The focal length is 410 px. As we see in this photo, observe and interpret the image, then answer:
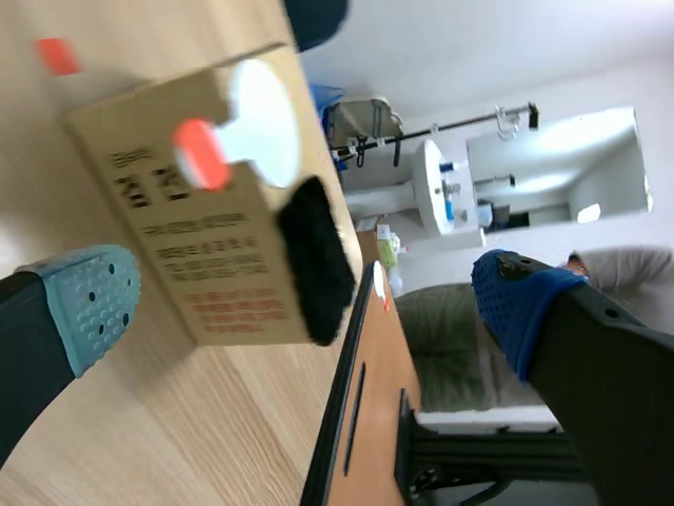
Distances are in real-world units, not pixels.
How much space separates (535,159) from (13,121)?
2.694 m

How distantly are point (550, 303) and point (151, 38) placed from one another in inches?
12.93

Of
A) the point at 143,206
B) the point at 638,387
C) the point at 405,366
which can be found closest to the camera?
the point at 638,387

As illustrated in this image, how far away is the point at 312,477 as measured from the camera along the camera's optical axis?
1.540ft

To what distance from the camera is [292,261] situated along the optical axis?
0.235m

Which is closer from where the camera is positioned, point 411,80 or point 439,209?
point 411,80

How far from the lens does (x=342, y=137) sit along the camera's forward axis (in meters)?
2.388

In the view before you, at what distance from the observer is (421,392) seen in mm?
1122

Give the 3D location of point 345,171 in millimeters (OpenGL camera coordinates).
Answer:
(15, 500, -2608)

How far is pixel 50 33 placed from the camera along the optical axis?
22.7 centimetres

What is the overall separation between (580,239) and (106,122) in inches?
98.35

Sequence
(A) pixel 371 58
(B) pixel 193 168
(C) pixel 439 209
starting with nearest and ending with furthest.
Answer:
(B) pixel 193 168 < (A) pixel 371 58 < (C) pixel 439 209

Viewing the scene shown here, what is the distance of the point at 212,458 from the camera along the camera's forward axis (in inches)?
11.99

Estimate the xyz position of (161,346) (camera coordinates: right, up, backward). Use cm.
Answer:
(-12.1, -6.4, -27.4)

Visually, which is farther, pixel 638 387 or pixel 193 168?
pixel 193 168

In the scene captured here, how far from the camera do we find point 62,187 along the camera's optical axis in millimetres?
223

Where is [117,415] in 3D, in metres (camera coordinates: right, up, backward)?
(-0.131, -0.096, -0.236)

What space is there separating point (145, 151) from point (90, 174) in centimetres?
4.7

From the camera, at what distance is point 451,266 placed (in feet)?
7.790

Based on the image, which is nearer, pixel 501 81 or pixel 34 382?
pixel 34 382

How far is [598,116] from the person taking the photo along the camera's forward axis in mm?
2219

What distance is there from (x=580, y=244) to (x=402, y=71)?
1.349 metres

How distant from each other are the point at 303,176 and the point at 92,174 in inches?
4.94
